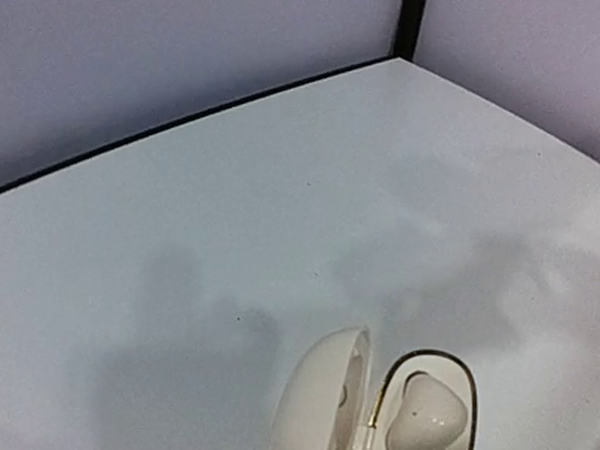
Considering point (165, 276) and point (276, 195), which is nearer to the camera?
point (165, 276)

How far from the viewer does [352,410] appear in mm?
97

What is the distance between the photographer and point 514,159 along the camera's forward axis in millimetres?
609

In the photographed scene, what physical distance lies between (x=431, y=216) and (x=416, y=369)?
0.403 m

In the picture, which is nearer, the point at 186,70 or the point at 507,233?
the point at 507,233

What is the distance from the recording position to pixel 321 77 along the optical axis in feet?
2.485

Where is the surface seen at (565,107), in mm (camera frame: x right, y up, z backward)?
(418, 181, -714)

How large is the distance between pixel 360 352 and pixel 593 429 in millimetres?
330

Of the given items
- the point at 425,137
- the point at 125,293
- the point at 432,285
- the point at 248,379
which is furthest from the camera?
the point at 425,137

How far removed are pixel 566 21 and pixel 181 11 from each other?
55.2 cm

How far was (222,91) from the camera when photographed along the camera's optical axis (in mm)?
644

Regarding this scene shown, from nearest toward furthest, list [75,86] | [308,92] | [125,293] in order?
[125,293] → [75,86] → [308,92]

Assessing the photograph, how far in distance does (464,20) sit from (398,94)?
21.7cm

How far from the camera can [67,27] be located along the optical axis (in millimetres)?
442

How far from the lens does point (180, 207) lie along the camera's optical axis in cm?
46.2

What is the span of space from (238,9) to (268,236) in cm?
31.1

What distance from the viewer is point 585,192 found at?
0.574 meters

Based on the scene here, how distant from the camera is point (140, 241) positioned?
42.1 cm

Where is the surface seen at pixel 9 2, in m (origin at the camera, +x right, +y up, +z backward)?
(-0.263, 0.205, -0.383)

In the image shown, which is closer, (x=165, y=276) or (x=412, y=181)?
(x=165, y=276)

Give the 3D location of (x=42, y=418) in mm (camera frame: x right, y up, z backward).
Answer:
(-165, -126, -284)

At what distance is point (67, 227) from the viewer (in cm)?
42.1

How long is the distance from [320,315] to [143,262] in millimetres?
149
